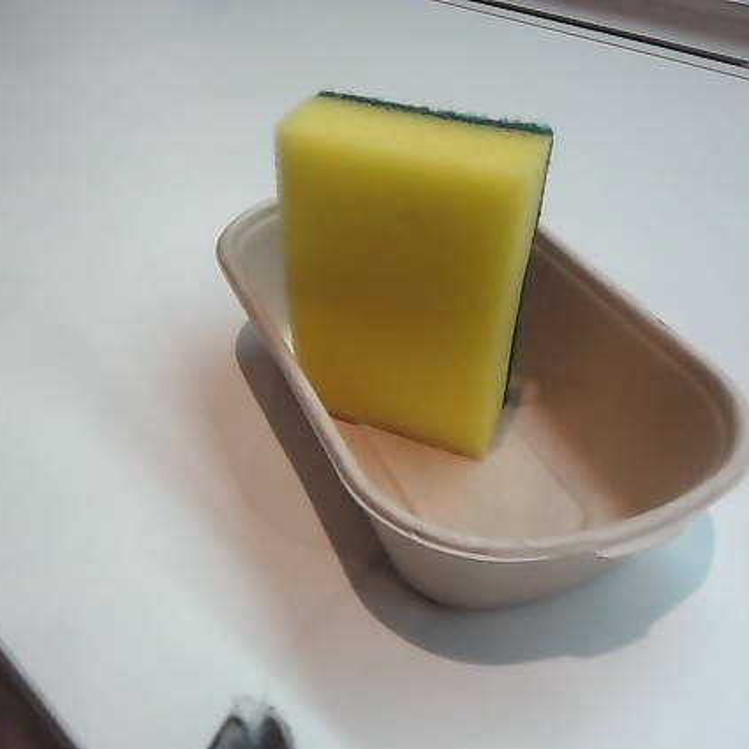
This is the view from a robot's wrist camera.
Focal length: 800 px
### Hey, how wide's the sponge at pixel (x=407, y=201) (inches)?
Around 2.8 inches.

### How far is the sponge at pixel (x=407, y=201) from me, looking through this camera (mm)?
Around 210 millimetres.

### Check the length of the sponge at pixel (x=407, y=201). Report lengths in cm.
Around 10.2 centimetres.

